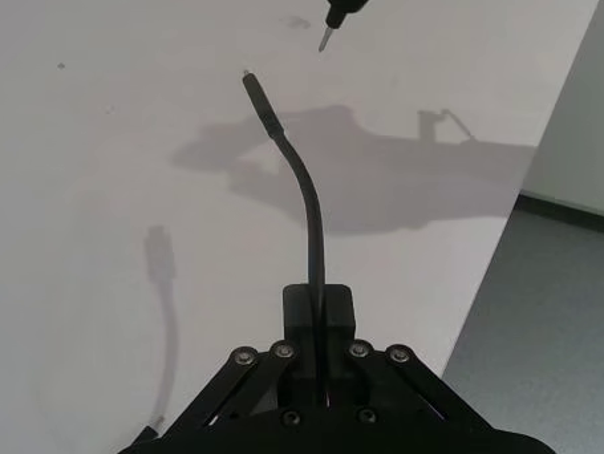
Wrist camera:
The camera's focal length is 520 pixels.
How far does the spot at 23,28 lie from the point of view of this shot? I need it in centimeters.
42.9 cm
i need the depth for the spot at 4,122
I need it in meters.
0.361 m
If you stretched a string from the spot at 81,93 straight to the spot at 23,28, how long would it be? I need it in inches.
3.8 in
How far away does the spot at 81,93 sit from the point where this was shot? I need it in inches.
15.3 in
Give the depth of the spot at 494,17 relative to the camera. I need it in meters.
0.447 m
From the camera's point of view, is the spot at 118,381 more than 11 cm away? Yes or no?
Yes
